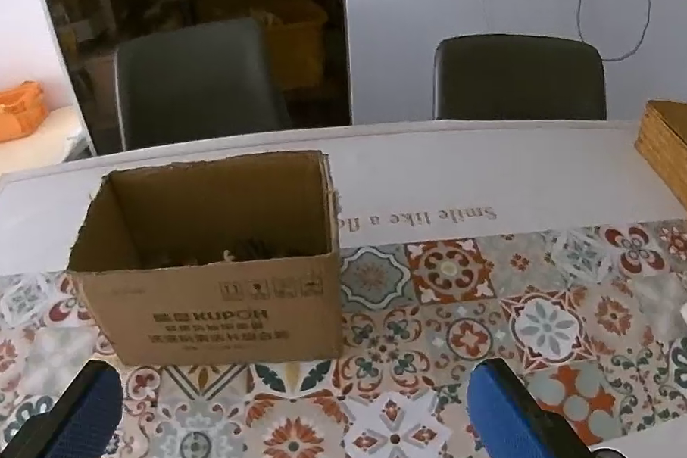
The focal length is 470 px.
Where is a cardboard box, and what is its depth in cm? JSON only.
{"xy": [159, 285], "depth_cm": 37.3}
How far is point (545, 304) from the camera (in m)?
0.472
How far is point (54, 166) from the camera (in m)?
0.816
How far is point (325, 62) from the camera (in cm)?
134.1
